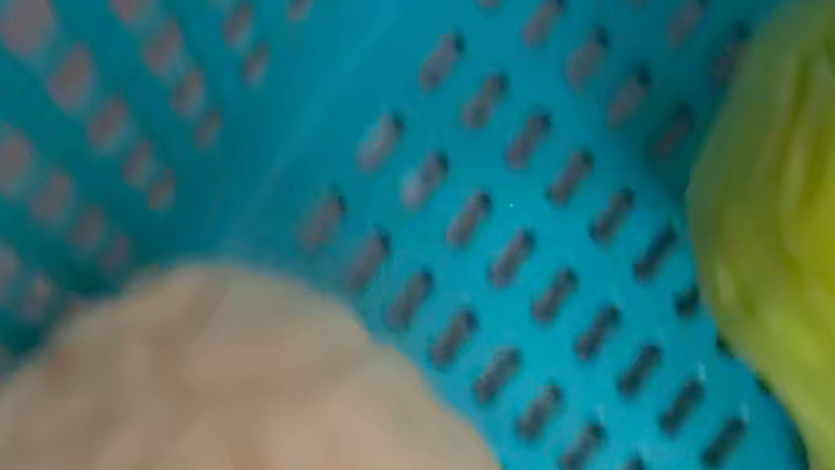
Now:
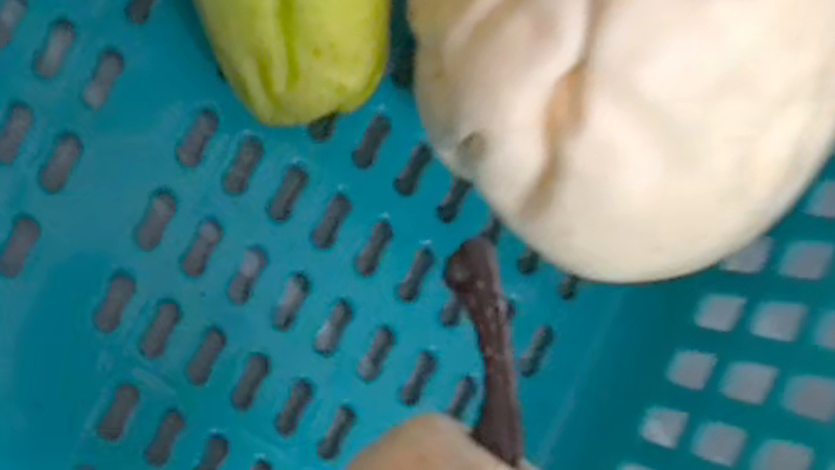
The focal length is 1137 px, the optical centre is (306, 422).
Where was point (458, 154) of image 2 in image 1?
out of view
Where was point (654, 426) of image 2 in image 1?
out of view
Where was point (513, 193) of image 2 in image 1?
out of view
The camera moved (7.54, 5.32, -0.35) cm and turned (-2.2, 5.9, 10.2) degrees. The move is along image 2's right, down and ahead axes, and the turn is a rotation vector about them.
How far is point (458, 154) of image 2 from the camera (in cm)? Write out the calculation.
In image 1: out of view, so can't triangulate
Estimated depth: about 17.2 cm
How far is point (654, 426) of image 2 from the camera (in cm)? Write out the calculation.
In image 1: out of view, so can't triangulate
Estimated depth: about 20.4 cm
